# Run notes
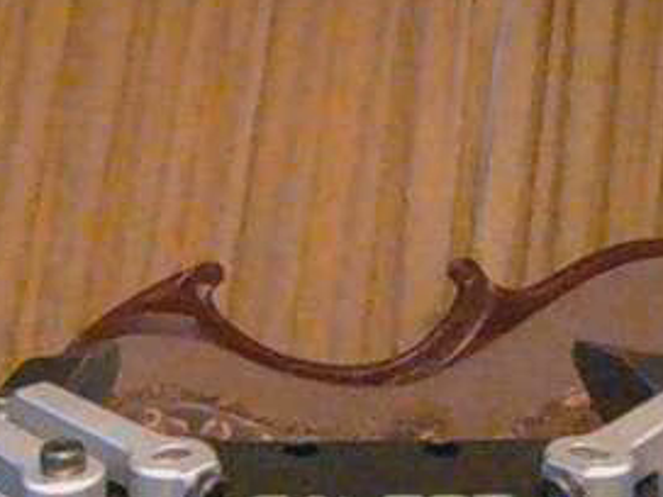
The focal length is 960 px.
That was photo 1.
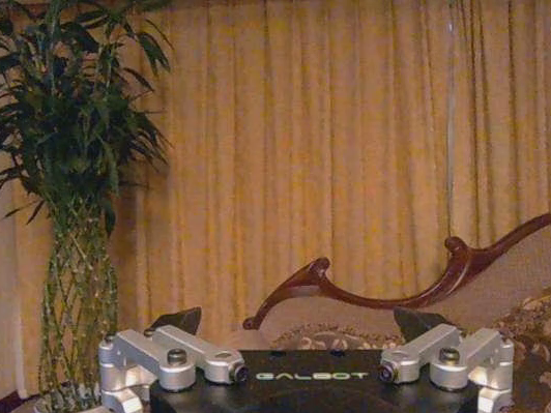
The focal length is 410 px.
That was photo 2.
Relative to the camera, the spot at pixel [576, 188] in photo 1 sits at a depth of 2.69 m.
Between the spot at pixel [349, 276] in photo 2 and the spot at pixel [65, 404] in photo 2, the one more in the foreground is the spot at pixel [65, 404] in photo 2.
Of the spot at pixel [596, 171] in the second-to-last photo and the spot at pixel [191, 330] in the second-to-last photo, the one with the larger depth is the spot at pixel [596, 171] in the second-to-last photo.
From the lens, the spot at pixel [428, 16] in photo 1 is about 2.60 m away.
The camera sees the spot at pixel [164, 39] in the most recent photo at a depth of 2.34 m.
